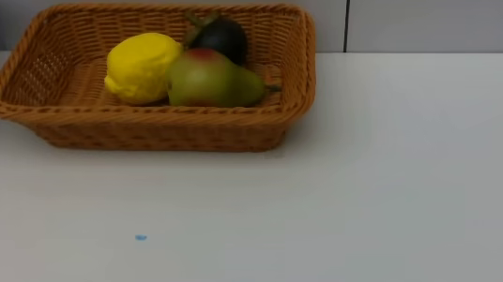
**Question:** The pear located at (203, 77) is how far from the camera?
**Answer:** 50.8 cm from the camera.

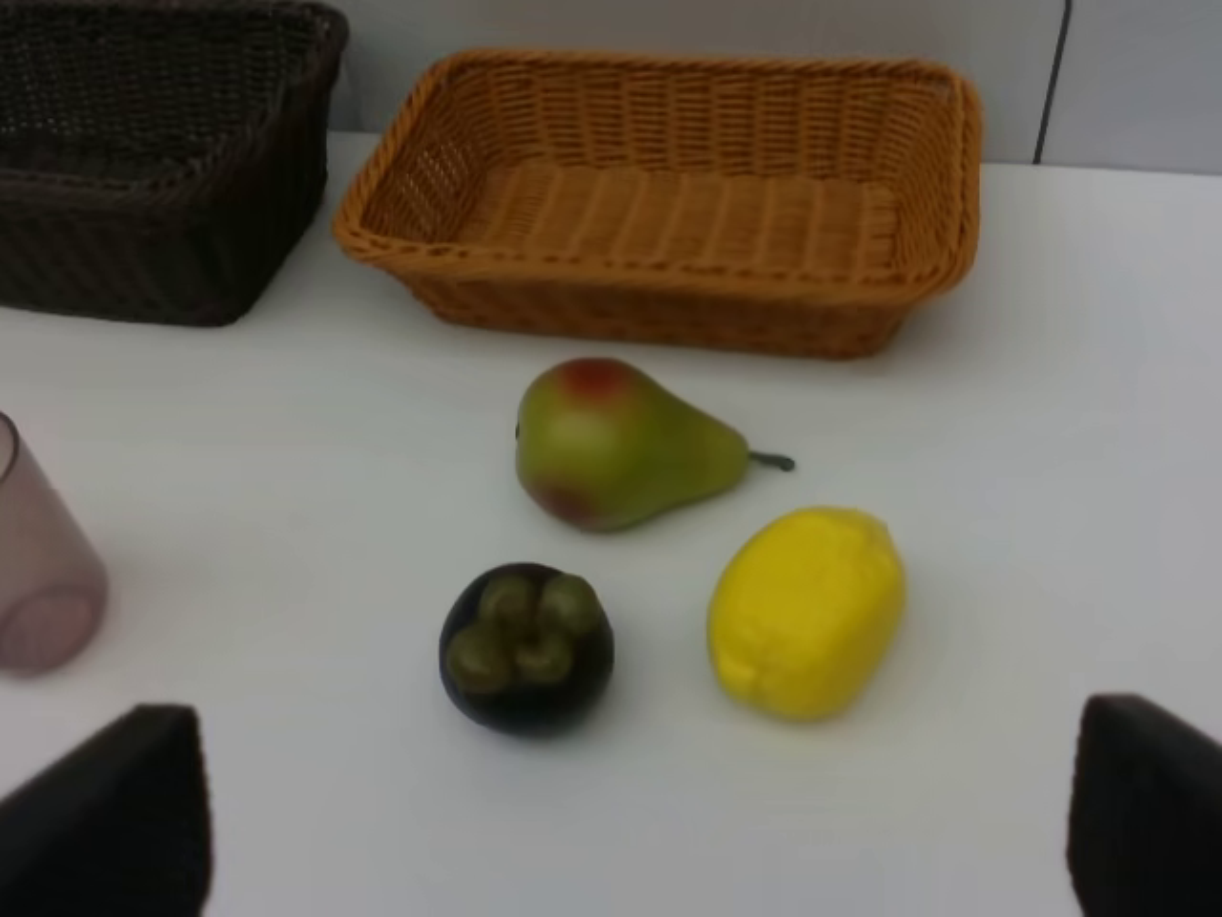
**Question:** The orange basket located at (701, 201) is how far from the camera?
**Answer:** 63.8 cm from the camera.

